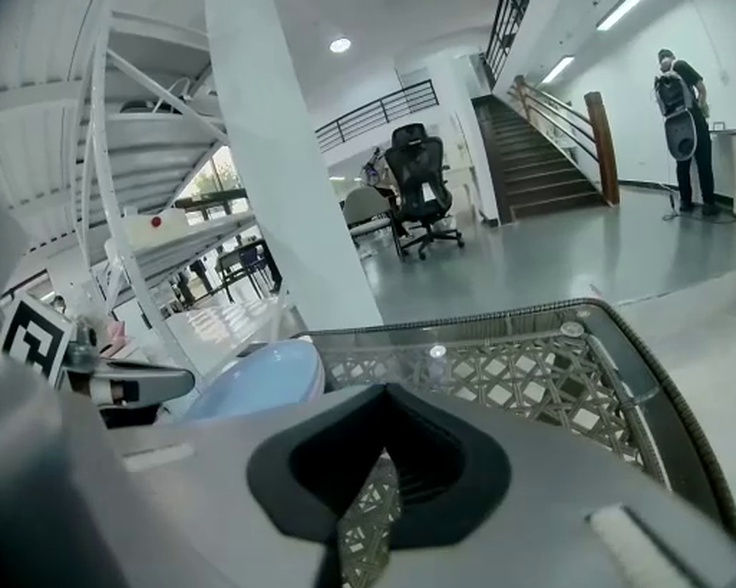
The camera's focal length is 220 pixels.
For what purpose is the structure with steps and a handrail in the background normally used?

Moving between floors

How far from the camera would you say the office chair at x=419, y=187 is? Measure in metres.

1.69 m

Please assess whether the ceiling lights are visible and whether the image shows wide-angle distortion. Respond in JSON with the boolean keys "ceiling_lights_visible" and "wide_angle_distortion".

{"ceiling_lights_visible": true, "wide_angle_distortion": true}

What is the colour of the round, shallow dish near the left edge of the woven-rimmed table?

Light blue

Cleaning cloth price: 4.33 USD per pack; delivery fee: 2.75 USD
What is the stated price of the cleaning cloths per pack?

4.33 USD

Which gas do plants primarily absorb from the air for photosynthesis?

Carbon dioxide

